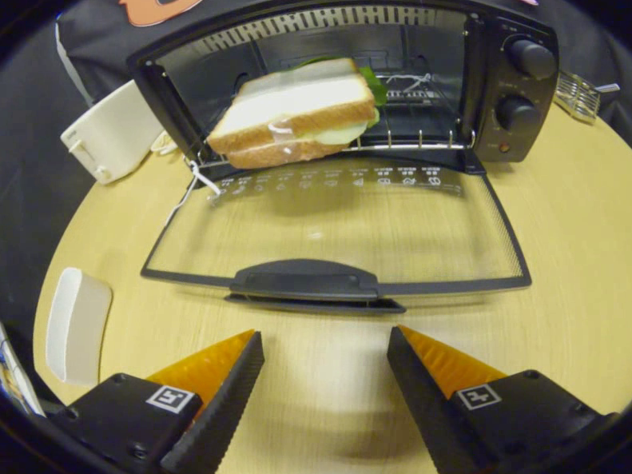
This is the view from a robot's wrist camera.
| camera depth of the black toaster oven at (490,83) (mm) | 121 |
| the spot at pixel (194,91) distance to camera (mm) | 192 |
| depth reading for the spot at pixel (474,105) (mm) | 149 |
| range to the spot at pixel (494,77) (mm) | 114 |
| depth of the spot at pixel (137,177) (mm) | 338 |
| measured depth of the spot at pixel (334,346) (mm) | 153 |
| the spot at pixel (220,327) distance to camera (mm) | 173 |
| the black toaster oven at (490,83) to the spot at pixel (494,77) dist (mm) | 8 |
